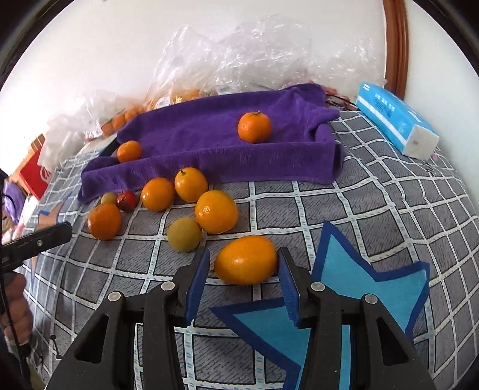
Suppose a leash fixed at the camera lets a toy go as far as the smaller orange located at 128,151 at most. Could the toy get to the smooth orange located at 248,260? Answer: yes
If a pointer landed on the smooth orange located at 248,260 when it was meant for the smaller orange located at 128,151, which direction would correct it, left or right? Answer: left
Turn this photo 90° to the right: does the smaller orange located at 128,151 end up below or above the smooth orange located at 248,260? Answer: above
If the smooth orange located at 248,260 were put where the smaller orange located at 128,151 is and the smaller orange located at 128,151 where the smooth orange located at 248,260 is, would the smaller orange located at 128,151 be moving away from the camera? Answer: no
